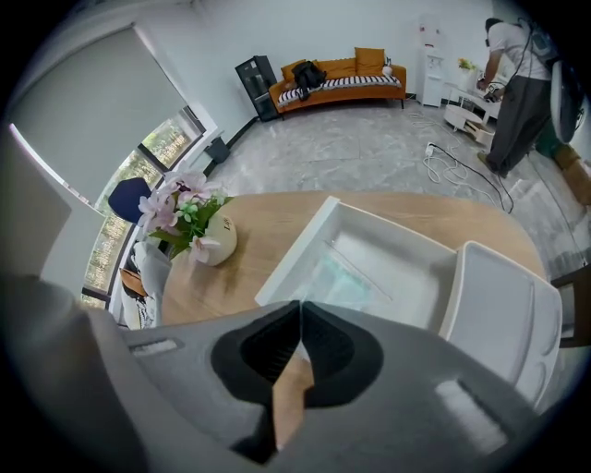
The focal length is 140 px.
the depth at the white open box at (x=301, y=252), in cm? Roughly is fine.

about 17 cm

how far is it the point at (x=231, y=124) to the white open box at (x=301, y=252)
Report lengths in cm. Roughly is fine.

about 278 cm

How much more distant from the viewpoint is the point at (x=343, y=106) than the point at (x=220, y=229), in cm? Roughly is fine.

about 129 cm

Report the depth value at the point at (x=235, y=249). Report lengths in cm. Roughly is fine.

about 30 cm

